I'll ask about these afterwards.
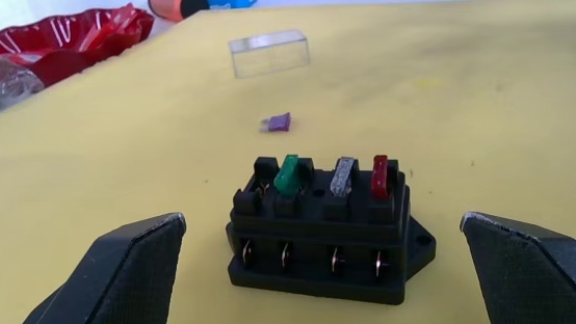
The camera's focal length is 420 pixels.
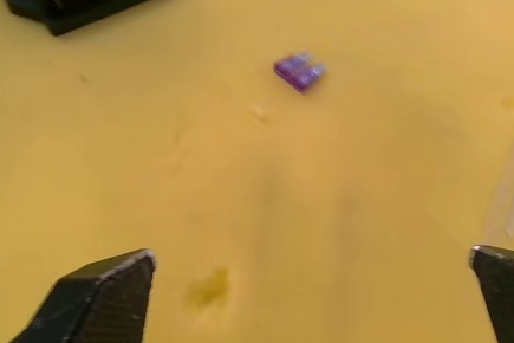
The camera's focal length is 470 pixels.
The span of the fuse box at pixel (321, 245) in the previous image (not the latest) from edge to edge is 2.0 inches.
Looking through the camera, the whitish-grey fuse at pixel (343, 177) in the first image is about 5.7 inches away.
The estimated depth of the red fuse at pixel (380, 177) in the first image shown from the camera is 5.5 inches.
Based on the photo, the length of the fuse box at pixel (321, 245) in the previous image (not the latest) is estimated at 3.0 inches.
